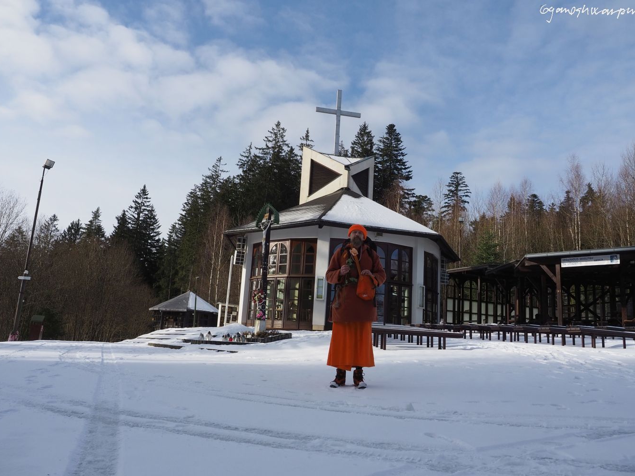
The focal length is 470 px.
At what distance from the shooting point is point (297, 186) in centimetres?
4374

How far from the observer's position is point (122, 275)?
38505mm

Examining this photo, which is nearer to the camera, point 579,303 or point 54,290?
point 579,303

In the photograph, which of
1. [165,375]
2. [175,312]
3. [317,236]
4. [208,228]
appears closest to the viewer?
[165,375]

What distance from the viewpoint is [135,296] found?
41.3 metres

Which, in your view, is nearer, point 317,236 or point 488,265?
point 317,236

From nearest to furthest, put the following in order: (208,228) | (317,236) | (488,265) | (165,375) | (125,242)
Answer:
(165,375) < (317,236) < (488,265) < (208,228) < (125,242)

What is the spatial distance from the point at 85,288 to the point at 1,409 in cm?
3518

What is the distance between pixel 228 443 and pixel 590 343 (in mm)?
14806

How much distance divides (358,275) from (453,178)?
45.2 meters

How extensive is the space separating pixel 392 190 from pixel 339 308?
40240 millimetres

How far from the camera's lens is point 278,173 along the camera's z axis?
44036mm

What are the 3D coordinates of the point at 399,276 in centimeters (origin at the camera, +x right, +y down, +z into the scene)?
(316, 149, 1821)

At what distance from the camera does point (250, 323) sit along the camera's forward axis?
1881 centimetres

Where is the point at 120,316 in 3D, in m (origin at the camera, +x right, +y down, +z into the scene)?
(-15.56, 6.22, 37.26)

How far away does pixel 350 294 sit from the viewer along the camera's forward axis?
553cm

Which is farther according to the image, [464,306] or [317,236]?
[464,306]

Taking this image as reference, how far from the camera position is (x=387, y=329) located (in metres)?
9.93

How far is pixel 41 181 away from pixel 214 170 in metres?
30.2

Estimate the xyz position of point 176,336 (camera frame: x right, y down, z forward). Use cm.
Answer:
(-445, 312, 1493)

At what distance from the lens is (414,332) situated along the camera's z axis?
10564 mm

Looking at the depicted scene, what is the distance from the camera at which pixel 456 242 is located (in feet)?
123

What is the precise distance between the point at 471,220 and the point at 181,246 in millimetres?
28078
